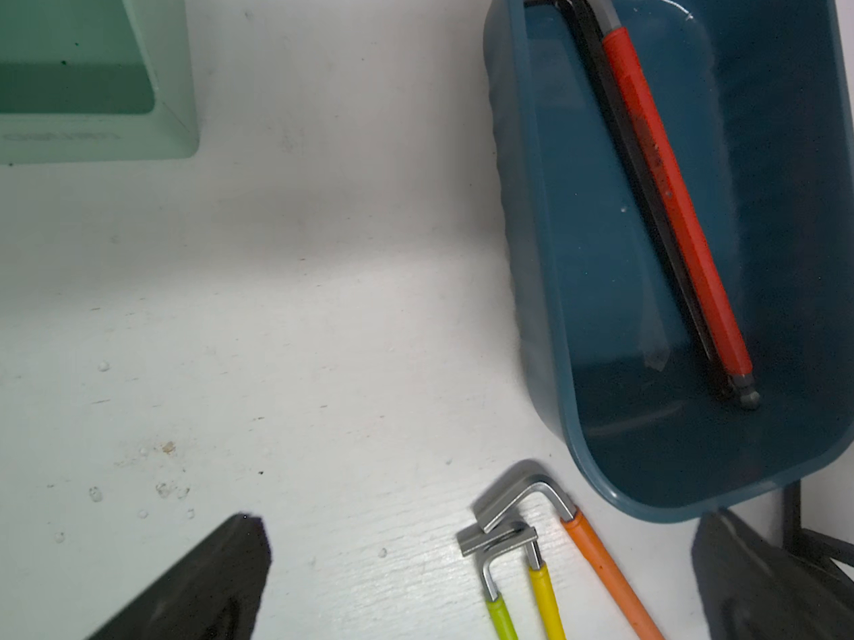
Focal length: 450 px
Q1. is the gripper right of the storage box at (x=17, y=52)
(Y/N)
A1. Y

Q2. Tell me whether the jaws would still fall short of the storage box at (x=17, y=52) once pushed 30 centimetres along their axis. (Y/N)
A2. N

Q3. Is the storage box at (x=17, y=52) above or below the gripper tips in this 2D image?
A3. Above

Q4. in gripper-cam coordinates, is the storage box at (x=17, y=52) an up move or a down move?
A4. Up

